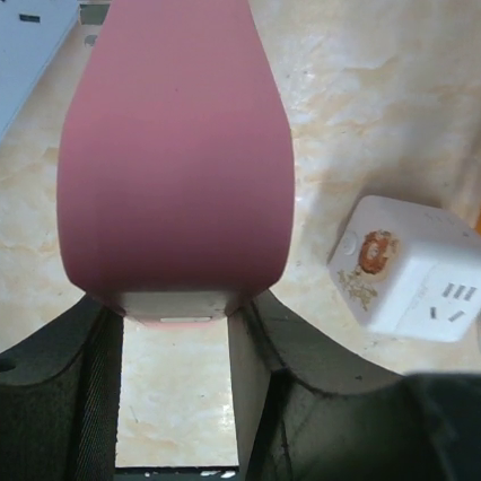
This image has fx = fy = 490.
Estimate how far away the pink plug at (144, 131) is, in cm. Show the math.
Actual size ≈ 4.0 cm
Edge pixels: (62, 131), (289, 131)
Apparent size = 289 - 62 = 227 px
Depth = focal length × actual size / apparent size = 490 × 4.0 / 227 = 8.6 cm
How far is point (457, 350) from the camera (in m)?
0.339
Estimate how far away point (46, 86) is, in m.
0.225
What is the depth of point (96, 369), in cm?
8.7
